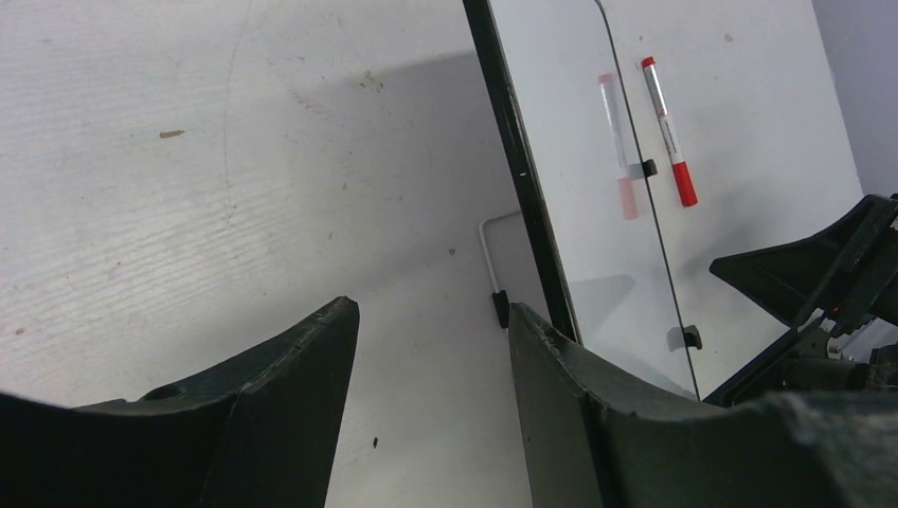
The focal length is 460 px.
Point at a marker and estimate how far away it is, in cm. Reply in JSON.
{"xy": [681, 169], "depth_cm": 42.3}
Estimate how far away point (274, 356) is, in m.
0.095
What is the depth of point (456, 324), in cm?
32.5
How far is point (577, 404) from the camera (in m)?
0.072
